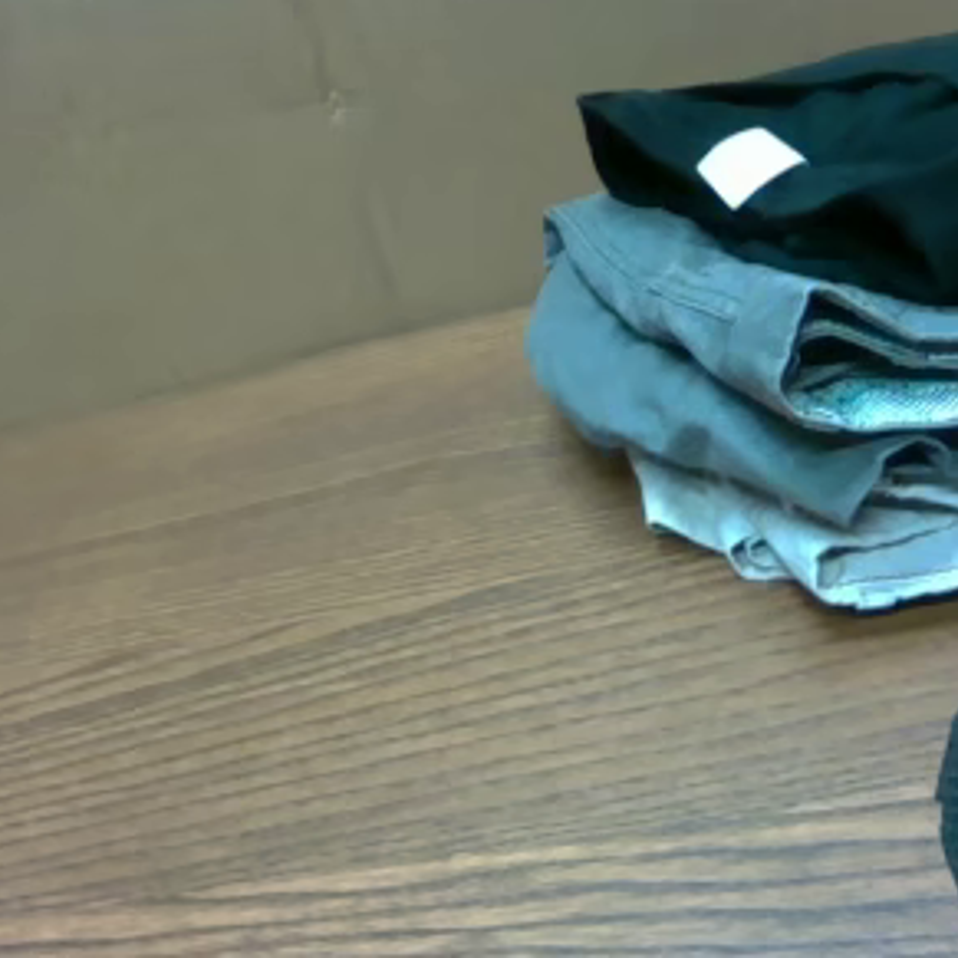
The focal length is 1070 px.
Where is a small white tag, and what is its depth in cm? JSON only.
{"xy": [739, 166], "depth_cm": 41.9}
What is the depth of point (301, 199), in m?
0.617
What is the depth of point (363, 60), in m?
0.580
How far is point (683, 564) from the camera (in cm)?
39.2
